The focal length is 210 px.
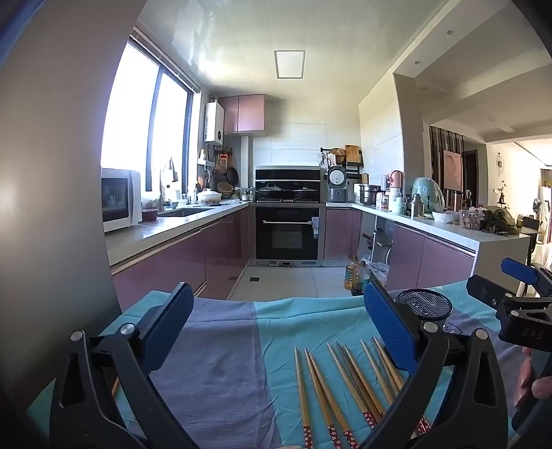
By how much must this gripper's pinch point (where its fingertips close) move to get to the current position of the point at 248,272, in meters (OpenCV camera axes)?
(-0.348, 0.542, 2.336)

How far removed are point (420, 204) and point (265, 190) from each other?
74.13 inches

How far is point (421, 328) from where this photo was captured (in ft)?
0.201

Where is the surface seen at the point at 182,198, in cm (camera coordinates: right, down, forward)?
(-103.8, -27.7, 214.0)

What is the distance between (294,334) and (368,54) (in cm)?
229.5

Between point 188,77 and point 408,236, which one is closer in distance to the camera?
point 408,236

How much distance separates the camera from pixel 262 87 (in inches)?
95.52

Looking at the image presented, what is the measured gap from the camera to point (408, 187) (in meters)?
1.737

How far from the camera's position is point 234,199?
2704 mm

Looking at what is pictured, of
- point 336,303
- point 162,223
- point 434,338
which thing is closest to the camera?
point 434,338

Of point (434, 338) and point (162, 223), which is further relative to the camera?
point (162, 223)

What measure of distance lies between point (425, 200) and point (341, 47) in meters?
1.585

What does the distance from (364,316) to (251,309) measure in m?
0.215

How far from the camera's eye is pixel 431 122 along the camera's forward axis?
2810mm

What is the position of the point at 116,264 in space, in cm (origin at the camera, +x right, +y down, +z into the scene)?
(-47.8, 12.1, 48.6)

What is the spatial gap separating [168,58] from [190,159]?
123.8 centimetres

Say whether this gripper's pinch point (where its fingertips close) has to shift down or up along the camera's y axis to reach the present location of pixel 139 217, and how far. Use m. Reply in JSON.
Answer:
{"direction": "up", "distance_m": 0.065}

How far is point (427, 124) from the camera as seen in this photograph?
2.916m

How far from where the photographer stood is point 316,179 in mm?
2899

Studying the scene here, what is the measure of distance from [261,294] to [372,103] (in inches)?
105.90

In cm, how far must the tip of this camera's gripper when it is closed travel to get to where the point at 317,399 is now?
18.4

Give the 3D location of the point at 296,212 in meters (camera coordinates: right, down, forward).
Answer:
(0.227, -0.133, 2.555)

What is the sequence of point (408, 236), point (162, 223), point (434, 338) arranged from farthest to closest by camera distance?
point (408, 236) → point (162, 223) → point (434, 338)

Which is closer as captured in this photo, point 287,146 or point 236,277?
point 236,277

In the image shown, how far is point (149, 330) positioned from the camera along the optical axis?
0.211ft

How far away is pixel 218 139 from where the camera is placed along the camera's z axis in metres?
2.580

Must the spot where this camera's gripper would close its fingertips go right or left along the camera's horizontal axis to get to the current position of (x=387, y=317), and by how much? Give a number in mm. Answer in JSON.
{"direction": "right", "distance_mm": 50}
